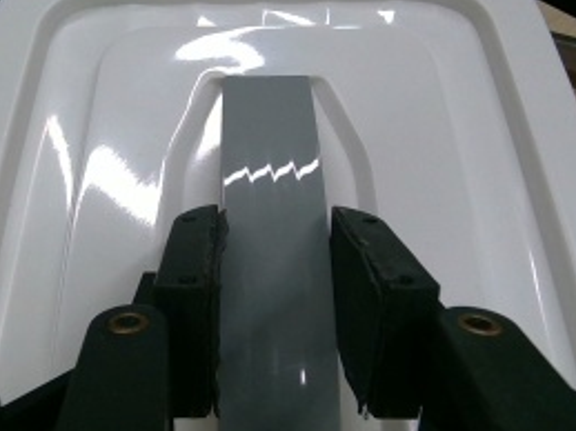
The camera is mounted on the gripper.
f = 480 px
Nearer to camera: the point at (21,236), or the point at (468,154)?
the point at (21,236)
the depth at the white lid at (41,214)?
11.2 cm
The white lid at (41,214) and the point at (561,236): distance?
12.0 cm
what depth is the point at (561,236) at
11.2 cm
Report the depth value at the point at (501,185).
12.6 cm
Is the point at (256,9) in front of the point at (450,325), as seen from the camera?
no
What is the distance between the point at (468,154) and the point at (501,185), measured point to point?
1.2 cm
